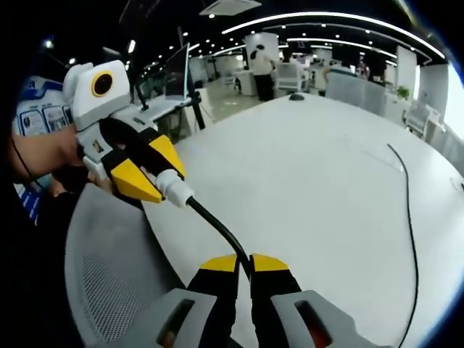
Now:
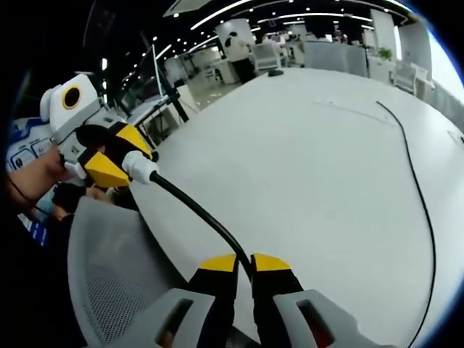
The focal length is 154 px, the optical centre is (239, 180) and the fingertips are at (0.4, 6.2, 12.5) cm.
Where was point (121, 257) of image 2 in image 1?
[121, 254]
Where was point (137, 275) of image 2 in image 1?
[135, 273]
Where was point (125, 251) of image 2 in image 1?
[126, 248]
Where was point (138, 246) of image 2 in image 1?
[139, 245]
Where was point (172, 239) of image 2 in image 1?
[172, 241]
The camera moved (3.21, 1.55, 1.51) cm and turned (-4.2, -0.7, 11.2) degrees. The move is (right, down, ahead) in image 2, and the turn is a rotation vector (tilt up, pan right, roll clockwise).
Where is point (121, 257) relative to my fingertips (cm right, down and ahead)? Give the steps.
Same point in image 1: (121, 254)
Lens distortion: too large to triangulate
Estimated depth ~ 19.1 cm
Right of the camera ~ -21.5 cm
Down from the camera ~ 14.1 cm
Offset = (right, down, depth) - fingertips = (-21.5, 14.1, 19.1) - (0.4, 6.2, 12.5) = (-21.9, 7.9, 6.6) cm
Would the fingertips close on that exact spot? no
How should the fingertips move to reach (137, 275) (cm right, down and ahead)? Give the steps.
Same point in image 1: (135, 273)
Lens distortion: too large to triangulate
Estimated depth ~ 18.3 cm
Right of the camera ~ -17.6 cm
Down from the camera ~ 16.4 cm
Offset = (right, down, depth) - fingertips = (-17.6, 16.4, 18.3) - (0.4, 6.2, 12.5) = (-18.0, 10.2, 5.8) cm
Would the fingertips close on that exact spot? no
